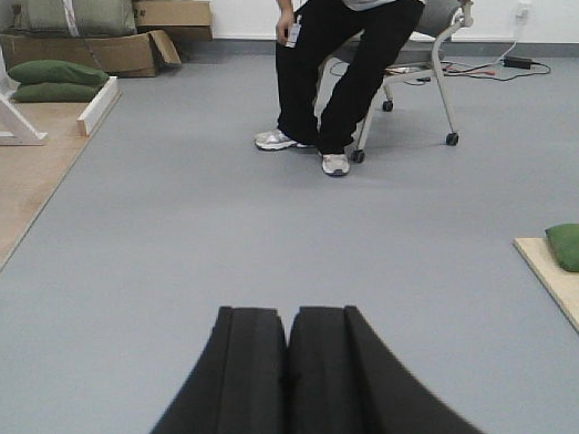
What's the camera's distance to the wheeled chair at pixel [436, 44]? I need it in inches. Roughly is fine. 89
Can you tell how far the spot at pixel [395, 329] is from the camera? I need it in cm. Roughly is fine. 147
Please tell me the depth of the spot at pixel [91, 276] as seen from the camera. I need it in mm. 1634
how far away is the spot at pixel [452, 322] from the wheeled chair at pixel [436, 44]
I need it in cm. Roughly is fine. 126
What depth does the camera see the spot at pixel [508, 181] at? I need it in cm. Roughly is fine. 225
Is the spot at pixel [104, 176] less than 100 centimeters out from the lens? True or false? false
